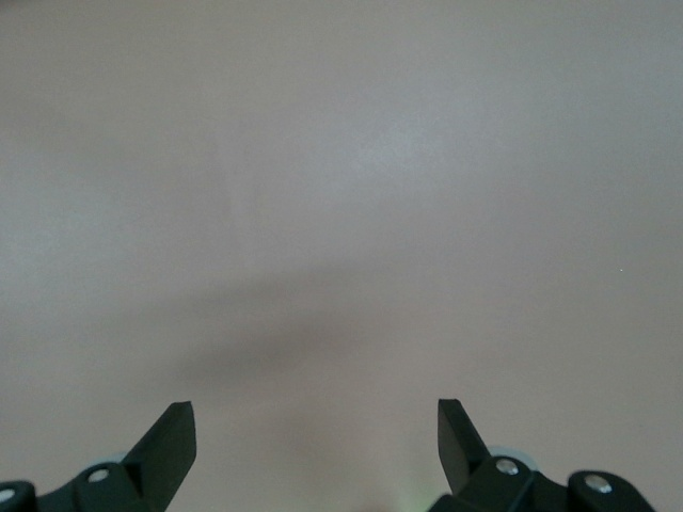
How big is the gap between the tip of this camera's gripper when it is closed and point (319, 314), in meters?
0.489

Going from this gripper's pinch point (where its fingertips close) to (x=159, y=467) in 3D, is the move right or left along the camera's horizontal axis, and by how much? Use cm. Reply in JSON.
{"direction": "left", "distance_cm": 4.5}

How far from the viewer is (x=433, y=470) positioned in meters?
0.683

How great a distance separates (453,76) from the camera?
0.600 meters

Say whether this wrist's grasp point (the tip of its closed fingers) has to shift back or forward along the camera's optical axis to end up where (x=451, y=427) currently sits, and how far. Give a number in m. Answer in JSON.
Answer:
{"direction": "back", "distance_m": 0.035}

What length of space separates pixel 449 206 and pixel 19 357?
2.386ft

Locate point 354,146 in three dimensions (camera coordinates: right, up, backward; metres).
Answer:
(0.016, 0.166, -0.617)

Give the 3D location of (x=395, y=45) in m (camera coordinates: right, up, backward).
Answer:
(0.074, 0.308, -0.595)

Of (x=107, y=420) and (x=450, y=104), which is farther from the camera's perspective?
(x=107, y=420)

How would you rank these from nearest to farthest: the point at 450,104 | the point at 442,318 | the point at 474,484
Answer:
the point at 474,484
the point at 450,104
the point at 442,318

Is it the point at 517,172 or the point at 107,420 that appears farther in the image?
the point at 107,420

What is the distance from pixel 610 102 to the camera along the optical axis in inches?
23.69

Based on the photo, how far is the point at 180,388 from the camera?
26.27 inches

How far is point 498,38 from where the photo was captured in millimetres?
592

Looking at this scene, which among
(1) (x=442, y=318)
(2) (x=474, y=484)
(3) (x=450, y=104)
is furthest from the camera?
(1) (x=442, y=318)

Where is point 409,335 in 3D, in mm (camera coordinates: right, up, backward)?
(103, -123, -653)

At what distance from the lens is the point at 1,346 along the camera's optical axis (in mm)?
660

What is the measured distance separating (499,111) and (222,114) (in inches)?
16.17

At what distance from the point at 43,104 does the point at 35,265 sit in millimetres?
246

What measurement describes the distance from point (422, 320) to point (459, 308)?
0.061 metres

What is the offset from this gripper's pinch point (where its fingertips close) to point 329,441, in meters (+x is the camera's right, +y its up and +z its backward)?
(-0.014, -0.243, -0.515)

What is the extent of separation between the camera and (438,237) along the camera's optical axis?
63.3 cm

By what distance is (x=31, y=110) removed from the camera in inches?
24.15

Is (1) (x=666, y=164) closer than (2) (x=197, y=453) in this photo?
Yes

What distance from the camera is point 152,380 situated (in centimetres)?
66.6

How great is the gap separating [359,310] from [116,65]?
0.516m

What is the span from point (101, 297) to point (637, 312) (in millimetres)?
845
